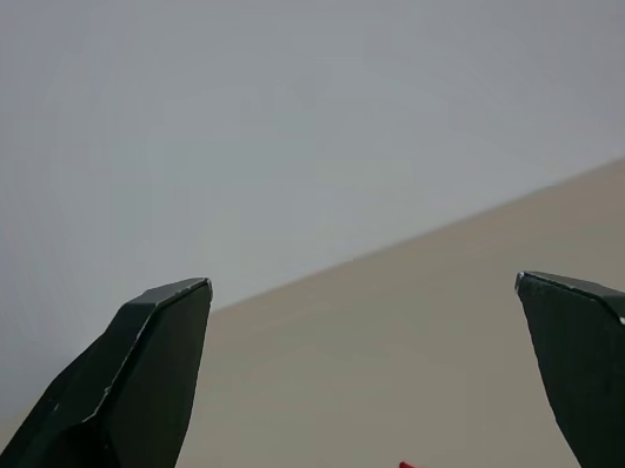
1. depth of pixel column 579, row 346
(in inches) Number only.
3.2
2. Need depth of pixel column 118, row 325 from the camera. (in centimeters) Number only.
7.2
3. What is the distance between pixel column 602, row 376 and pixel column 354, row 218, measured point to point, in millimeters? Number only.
665
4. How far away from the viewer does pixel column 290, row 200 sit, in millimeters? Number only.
740
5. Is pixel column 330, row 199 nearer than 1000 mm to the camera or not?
yes
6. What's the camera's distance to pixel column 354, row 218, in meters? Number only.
0.738
